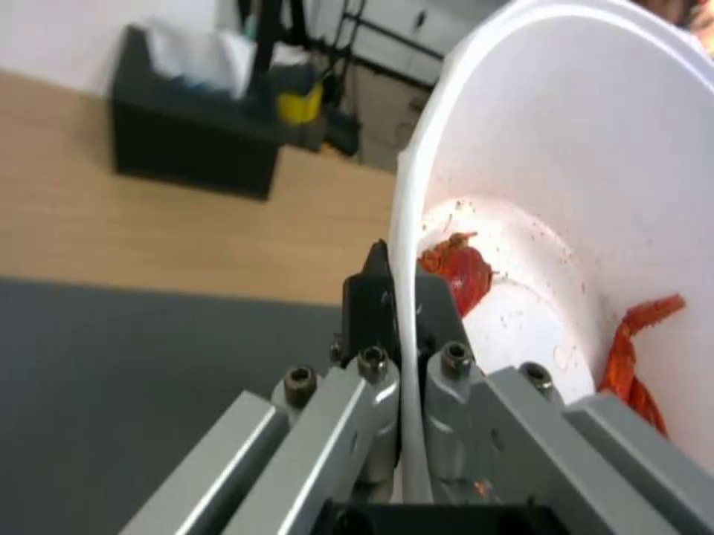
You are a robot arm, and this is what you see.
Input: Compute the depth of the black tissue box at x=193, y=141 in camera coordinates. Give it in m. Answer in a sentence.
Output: The distance from the camera to the black tissue box at x=193, y=141 is 0.454 metres.
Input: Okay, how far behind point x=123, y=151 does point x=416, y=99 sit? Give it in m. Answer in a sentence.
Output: Measured from the camera, point x=416, y=99 sits behind point x=123, y=151 by 2.717 metres.
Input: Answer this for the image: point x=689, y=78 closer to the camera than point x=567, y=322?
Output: yes
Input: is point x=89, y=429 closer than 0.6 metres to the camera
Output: yes
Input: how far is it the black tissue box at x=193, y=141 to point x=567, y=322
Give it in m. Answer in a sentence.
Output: The direct distance between the black tissue box at x=193, y=141 and point x=567, y=322 works out to 0.433 metres.
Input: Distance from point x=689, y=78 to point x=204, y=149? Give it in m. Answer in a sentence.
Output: From point x=204, y=149 to point x=689, y=78 it is 0.459 metres.
